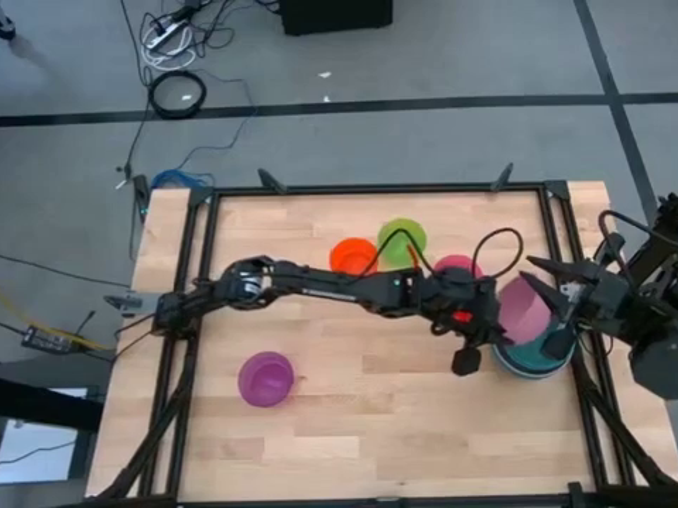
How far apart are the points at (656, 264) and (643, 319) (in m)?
0.298
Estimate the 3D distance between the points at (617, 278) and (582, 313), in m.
0.078
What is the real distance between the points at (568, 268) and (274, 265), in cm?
44.4
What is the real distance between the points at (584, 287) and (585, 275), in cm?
2.0
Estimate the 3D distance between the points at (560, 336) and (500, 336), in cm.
25.9
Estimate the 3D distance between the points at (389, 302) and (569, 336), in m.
0.290
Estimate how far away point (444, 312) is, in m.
0.781
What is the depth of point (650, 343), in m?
0.496
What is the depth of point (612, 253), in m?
0.572
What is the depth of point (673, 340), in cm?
48.2
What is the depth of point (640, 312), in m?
0.554
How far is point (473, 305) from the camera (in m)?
0.766
